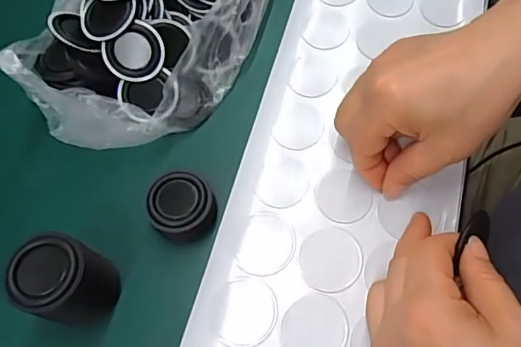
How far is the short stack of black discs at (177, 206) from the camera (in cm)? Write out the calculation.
Edge pixels: (146, 206), (218, 206)
Actual size: about 4.3 cm
Apparent size = 218 - 146 = 72 px
Focal length: about 510 px
Distance = focal length * actual size / apparent size = 510 * 4.3 / 72 = 30.5 cm
